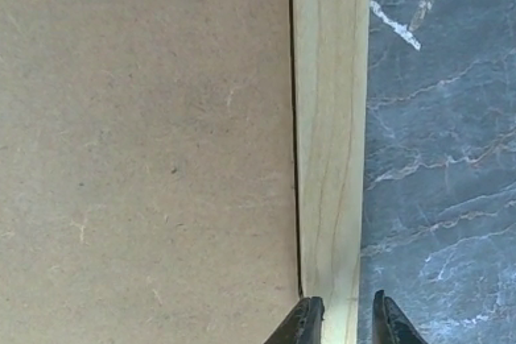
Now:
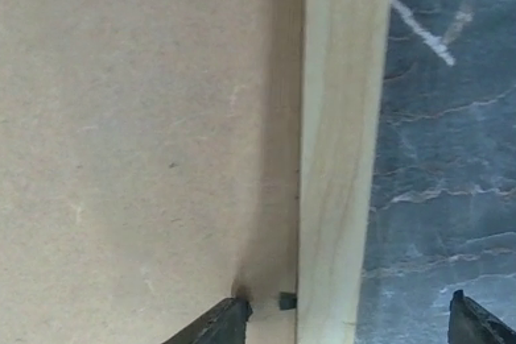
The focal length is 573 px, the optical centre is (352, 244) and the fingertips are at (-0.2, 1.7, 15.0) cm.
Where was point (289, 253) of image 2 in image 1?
[289, 242]
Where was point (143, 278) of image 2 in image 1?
[149, 288]
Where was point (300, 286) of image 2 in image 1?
[303, 272]
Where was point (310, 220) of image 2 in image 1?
[310, 206]
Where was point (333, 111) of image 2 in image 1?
[323, 100]
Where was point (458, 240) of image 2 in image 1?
[437, 209]
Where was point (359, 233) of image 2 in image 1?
[356, 213]
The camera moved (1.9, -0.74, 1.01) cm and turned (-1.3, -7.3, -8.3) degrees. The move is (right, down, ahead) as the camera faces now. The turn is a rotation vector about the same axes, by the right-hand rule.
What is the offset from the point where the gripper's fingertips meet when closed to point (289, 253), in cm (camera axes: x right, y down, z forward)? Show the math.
Same point in image 1: (289, 242)
Lens distortion: small
With the camera's turn undone = (289, 242) rotated by (1.3, 7.3, 8.3) degrees = (364, 225)
Shift in x = 364 - 289 = 75 px
Pixels from centre = 364 - 352 = 12 px
Depth = (focal length · move right - pixels from centre · move ahead) / shift = (573 · 1.9 - 12 · 1.01) / 75 = (1088.7 - 12.12) / 75 = 1076.58 / 75 = 14.4 cm
Right of the camera = (x - centre x) · depth / focal length = (289 - 352) · 14.4 / 573 = -1.6 cm
Down from the camera = (y - centre y) · depth / focal length = (253 - 244) · 14.4 / 573 = 0.2 cm
Offset = (right, down, depth) - fingertips = (-1.6, 0.2, 14.4) - (-0.2, 1.7, 15.0) = (-1.4, -1.5, -0.6) cm
Would closing now pinch that exact spot? maybe
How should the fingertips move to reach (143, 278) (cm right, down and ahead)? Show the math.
Same point in image 1: (149, 288)
Lens distortion: small
With the camera's turn undone = (149, 288) rotated by (1.3, 7.3, 8.3) degrees = (225, 250)
Shift in x = 225 - 143 = 82 px
Pixels from centre = 225 - 352 = -127 px
Depth = (focal length · move right - pixels from centre · move ahead) / shift = (573 · 1.9 - (-127) · 1.01) / 82 = (1088.7 - (-128.27)) / 82 = 1216.97 / 82 = 14.8 cm
Right of the camera = (x - centre x) · depth / focal length = (143 - 352) · 14.8 / 573 = -5.4 cm
Down from the camera = (y - centre y) · depth / focal length = (278 - 244) · 14.8 / 573 = 0.9 cm
Offset = (right, down, depth) - fingertips = (-5.4, 0.9, 14.8) - (-0.2, 1.7, 15.0) = (-5.2, -0.8, -0.2) cm
Would closing now pinch that exact spot? no
